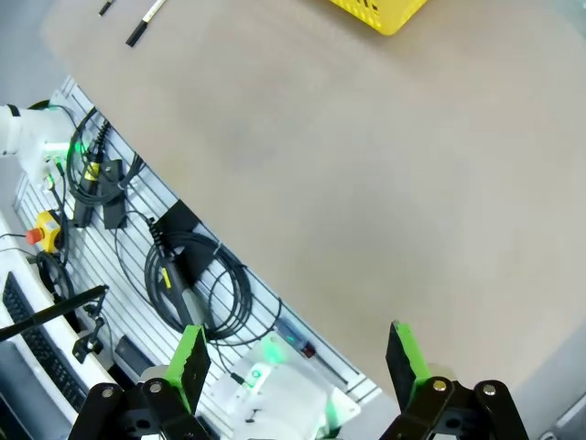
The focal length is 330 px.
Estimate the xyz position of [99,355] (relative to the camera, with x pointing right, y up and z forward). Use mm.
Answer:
(-501, -324, 719)

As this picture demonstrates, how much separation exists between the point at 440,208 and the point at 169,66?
0.435 m

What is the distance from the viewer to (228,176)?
440 mm

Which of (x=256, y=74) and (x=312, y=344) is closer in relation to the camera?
(x=256, y=74)

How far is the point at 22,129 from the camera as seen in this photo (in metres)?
0.521

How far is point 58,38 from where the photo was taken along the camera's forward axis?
500 mm

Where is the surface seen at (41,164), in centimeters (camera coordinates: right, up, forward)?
(-59.2, 15.4, 61.7)

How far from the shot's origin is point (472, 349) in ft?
1.271

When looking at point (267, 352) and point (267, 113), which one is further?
point (267, 352)

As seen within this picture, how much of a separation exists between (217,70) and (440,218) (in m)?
0.359

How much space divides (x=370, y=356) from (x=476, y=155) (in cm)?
29.6

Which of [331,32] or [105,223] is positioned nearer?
[331,32]

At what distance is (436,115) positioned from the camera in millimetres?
367

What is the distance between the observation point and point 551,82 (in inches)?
12.49

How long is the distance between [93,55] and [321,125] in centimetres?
45.3

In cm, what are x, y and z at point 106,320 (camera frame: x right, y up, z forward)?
(-46.2, -22.5, 71.8)

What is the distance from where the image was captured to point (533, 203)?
348 mm

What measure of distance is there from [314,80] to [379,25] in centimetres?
11.0

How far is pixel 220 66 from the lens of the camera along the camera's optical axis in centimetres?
42.4

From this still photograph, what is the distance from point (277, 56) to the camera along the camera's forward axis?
1.323ft

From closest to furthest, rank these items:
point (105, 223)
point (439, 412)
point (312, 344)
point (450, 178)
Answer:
point (439, 412)
point (450, 178)
point (312, 344)
point (105, 223)

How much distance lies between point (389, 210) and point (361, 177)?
53 millimetres

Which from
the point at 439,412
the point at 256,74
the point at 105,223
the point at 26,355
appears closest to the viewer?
the point at 439,412
